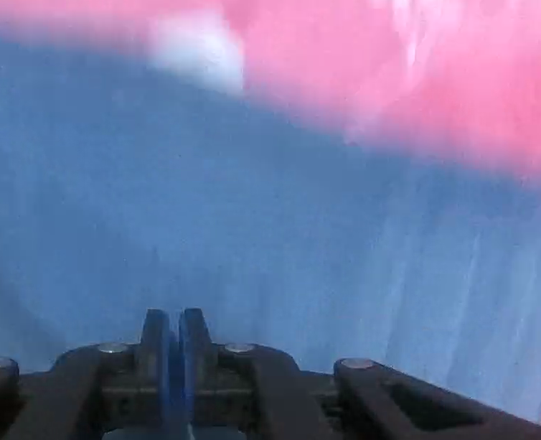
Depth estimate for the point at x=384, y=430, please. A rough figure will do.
It's about 71 millimeters away.
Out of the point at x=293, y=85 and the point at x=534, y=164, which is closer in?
The point at x=534, y=164 is nearer.
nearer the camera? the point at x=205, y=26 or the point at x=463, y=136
the point at x=463, y=136
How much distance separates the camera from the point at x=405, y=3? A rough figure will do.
It's 319 millimeters away.
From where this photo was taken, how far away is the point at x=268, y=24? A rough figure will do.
Estimated at 317 millimeters.
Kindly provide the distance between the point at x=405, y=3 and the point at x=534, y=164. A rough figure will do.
Approximately 141 millimeters.
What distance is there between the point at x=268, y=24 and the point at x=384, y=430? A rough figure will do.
Estimated: 288 millimeters.
